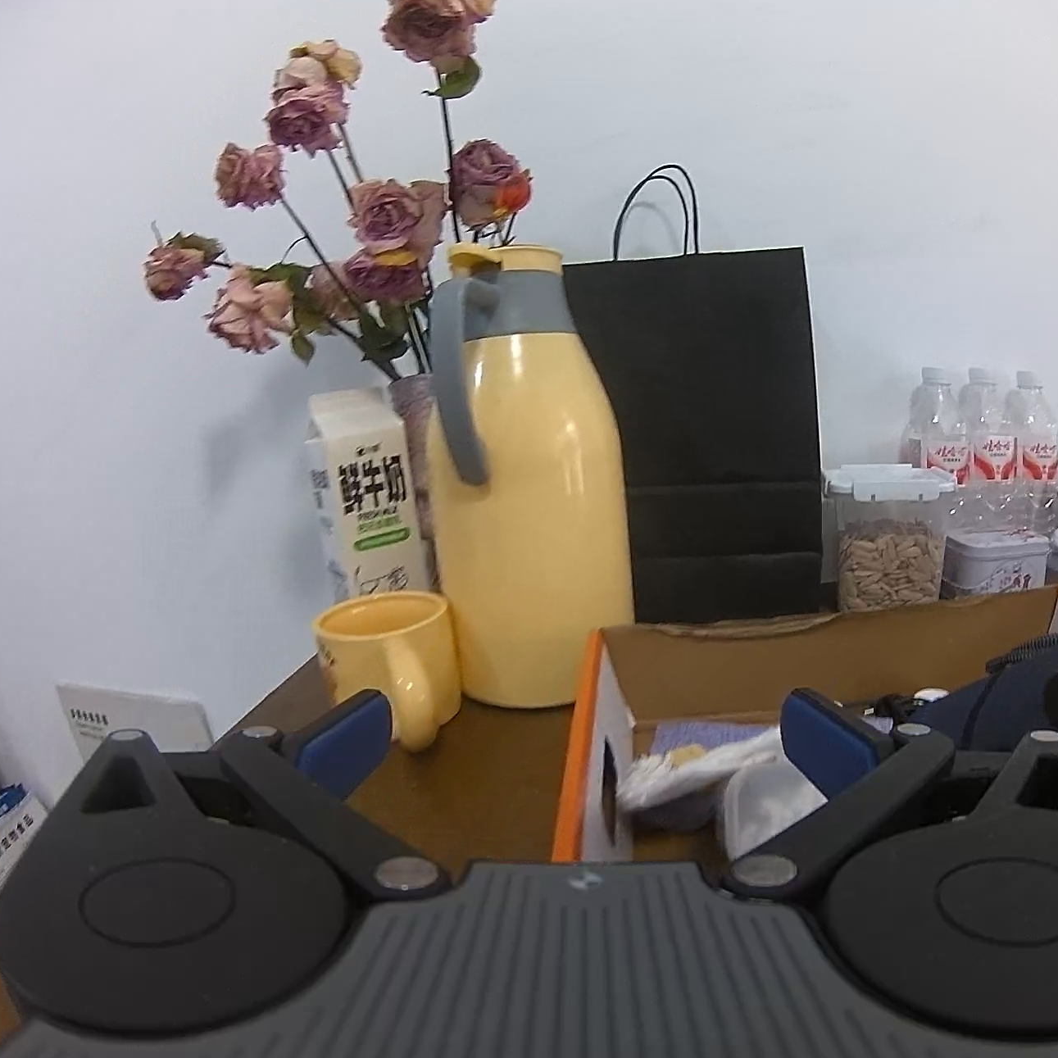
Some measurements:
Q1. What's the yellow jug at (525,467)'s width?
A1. approx. 13.1 centimeters

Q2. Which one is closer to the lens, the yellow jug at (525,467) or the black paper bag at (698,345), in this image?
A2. the yellow jug

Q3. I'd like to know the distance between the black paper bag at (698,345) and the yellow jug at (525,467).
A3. approx. 21.1 centimeters

